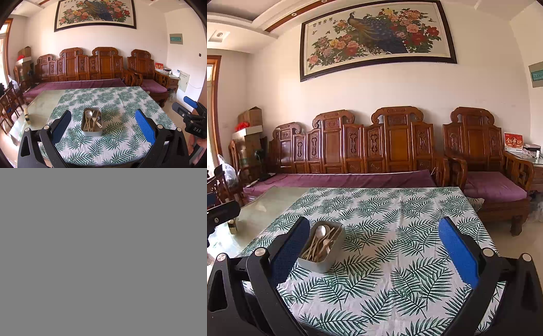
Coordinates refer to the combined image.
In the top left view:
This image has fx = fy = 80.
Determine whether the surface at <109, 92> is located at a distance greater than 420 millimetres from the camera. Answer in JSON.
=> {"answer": true}
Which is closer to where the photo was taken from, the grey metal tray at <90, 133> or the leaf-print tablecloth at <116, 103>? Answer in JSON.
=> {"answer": "grey metal tray"}
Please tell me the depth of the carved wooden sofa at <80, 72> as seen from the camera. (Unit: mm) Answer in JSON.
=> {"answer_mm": 1512}
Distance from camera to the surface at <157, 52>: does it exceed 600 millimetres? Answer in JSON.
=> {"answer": true}
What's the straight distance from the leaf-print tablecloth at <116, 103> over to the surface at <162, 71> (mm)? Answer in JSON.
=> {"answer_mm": 1619}
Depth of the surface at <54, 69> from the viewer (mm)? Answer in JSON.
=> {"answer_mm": 1463}
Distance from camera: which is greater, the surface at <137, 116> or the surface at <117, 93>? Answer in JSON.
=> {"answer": "surface at <117, 93>"}
